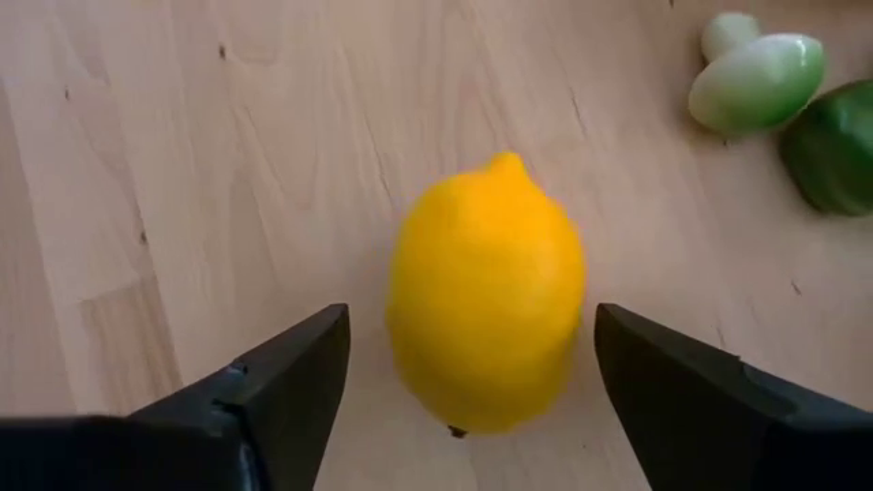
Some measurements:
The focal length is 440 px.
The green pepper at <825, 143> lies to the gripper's right.
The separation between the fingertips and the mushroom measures 3.6 inches.
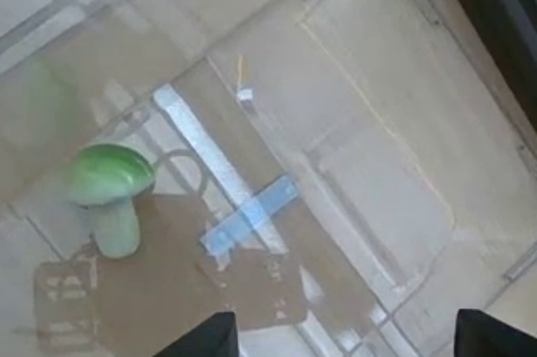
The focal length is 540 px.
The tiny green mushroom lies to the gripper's left.
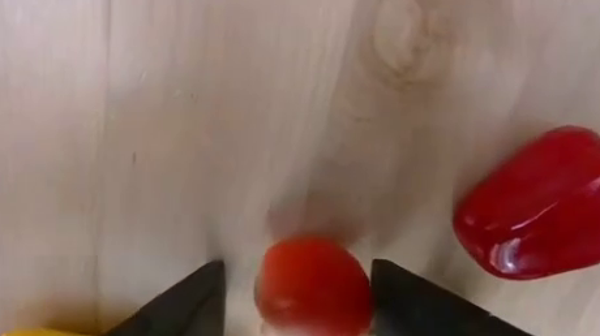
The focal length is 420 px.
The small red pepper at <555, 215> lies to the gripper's right.
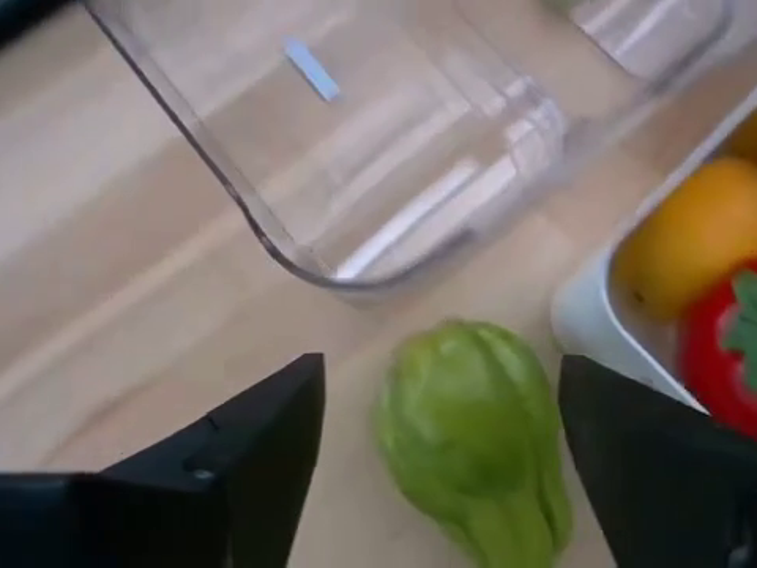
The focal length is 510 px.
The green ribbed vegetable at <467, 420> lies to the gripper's right.
